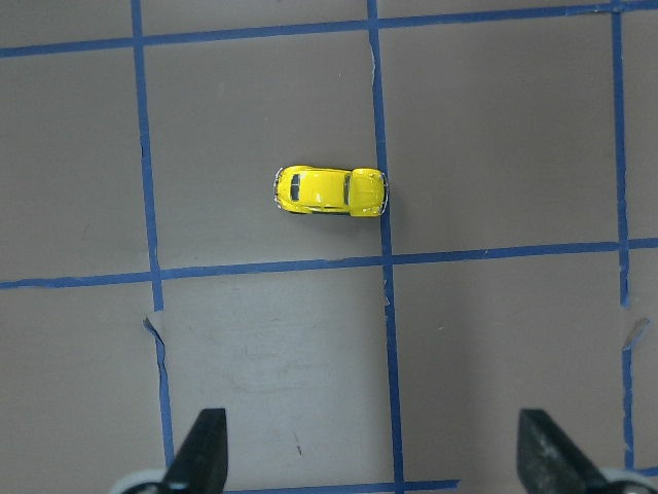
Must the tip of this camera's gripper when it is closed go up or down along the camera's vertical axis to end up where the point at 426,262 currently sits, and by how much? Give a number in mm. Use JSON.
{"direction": "up", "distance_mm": 41}

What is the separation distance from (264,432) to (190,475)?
0.42 metres

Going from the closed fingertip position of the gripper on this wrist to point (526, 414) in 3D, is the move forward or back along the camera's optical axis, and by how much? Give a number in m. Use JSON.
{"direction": "back", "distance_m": 0.021}

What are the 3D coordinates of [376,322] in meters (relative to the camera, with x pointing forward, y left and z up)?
(0.493, -0.045, -0.079)

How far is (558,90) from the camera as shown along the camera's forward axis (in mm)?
478

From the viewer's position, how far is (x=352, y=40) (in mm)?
478

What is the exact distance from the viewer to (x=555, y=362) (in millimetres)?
492

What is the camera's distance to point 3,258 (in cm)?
49.5

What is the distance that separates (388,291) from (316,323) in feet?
0.27

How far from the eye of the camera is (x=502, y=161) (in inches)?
18.99

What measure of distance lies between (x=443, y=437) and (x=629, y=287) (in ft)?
0.81

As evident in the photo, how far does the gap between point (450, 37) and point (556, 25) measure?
0.349ft

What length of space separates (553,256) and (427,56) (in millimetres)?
241

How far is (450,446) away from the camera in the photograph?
49.8 cm

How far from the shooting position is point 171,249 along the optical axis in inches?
19.38

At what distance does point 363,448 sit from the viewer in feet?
1.64

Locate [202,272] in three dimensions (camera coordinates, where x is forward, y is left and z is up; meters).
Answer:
(0.493, 0.136, -0.027)

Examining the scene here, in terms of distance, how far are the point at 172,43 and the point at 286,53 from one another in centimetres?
11.6

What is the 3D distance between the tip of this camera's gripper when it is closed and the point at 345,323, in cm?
33.4

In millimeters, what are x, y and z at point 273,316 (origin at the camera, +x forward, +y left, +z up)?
(494, 62, -73)

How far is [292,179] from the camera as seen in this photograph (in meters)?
0.46

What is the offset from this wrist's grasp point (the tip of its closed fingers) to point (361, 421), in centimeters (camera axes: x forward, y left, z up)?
(33.8, -1.7, -12.5)
